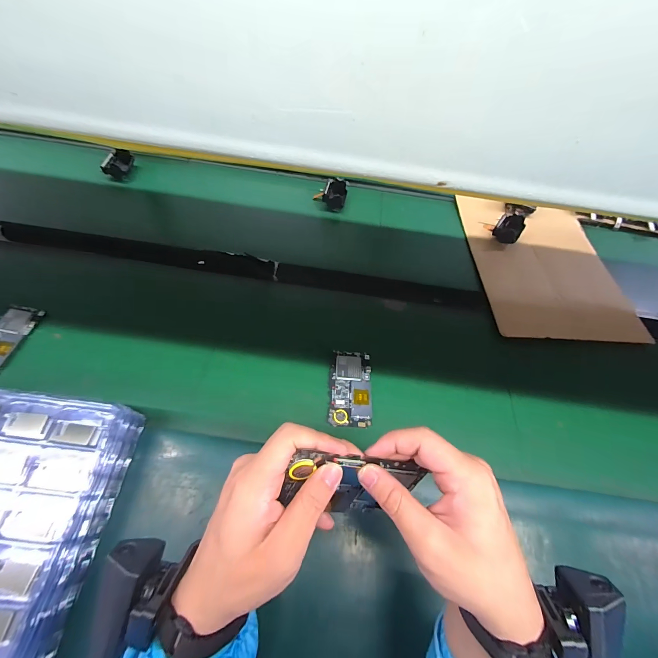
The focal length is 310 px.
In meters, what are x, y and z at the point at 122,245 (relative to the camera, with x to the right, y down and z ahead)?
(-0.427, -0.173, 0.640)

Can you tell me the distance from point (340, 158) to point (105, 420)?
923mm

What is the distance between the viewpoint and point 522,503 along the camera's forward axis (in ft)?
1.674

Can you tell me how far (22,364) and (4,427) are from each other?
0.159m

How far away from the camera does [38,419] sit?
371 mm

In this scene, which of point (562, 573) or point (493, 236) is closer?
point (562, 573)

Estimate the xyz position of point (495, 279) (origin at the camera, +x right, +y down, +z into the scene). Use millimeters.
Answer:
(350, -105, 653)

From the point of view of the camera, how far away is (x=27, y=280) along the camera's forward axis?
2.308ft

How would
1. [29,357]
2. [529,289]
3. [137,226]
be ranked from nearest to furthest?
[29,357], [529,289], [137,226]

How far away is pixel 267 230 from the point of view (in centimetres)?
71.0

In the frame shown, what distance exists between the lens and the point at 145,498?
39.7cm

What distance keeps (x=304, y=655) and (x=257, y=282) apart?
0.544m

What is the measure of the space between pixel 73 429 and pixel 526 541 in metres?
0.582

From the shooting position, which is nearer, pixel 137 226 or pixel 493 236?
pixel 493 236

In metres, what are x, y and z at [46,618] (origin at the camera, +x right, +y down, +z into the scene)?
(-0.276, 0.283, 0.302)

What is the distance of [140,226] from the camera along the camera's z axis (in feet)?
2.952

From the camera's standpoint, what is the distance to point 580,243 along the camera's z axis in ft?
2.283

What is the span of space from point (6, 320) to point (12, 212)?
15.78 inches

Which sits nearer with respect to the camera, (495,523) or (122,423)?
(495,523)

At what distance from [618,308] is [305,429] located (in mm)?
694

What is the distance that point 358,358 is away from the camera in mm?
518

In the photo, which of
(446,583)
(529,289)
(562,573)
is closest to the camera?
(446,583)

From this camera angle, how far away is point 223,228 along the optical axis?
829 mm
